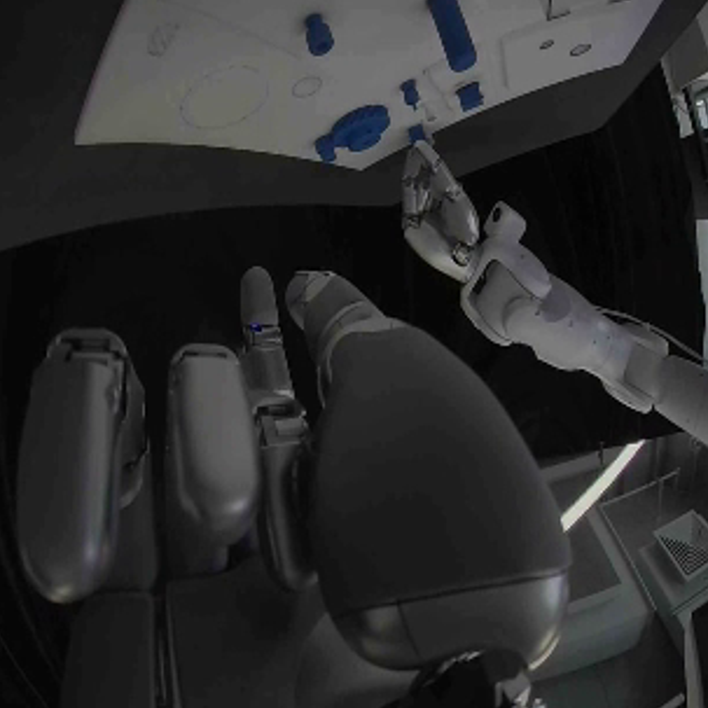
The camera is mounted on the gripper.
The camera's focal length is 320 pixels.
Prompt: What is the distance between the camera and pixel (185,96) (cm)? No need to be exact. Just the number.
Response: 15

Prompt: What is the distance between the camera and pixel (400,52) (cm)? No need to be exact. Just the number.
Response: 19

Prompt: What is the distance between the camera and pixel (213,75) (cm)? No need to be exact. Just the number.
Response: 15

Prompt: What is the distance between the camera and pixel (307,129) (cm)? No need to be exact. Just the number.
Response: 27

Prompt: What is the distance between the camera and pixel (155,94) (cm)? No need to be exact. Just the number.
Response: 14

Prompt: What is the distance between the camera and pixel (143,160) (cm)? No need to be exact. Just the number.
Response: 20

